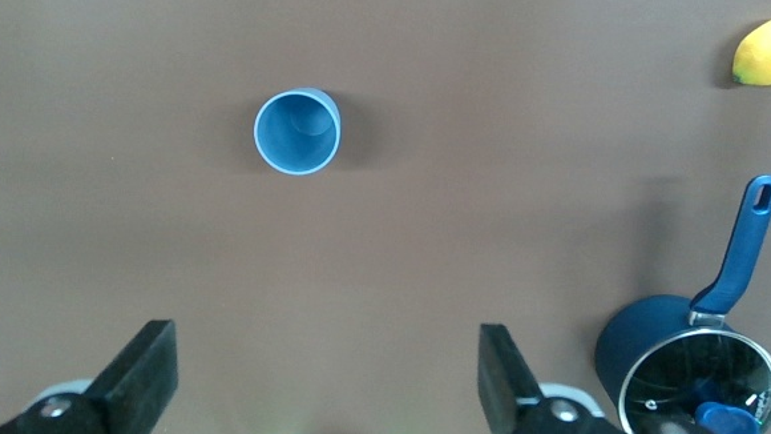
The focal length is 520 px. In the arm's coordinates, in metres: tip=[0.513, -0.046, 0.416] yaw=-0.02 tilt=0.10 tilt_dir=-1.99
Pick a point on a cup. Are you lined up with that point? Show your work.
Cup: at (299, 125)
Going straight down, the gripper lands at: (367, 122)
Offset right in the image ≈ -0.076 m
Offset up in the image ≈ -0.002 m
Image right, in the arm's axes = (cos(yaw), sin(yaw)) = (cos(-0.02), sin(-0.02)) = (1.000, -0.020)
Image up, in the arm's axes = (-sin(yaw), cos(yaw)) = (0.020, 1.000)
Move = offset right × image right + offset up × image up = -0.076 × (1.000, -0.020) + (-0.002) × (0.020, 1.000) = (-0.076, 0.000) m
Goal = tip + move = (0.513, -0.046) + (-0.076, 0.000) = (0.437, -0.046) m
Distance to move = √((-0.076)² + 0.000²) = 0.076 m
Lined up (within 0.02 m)? 0.076 ≥ 0.02, so no
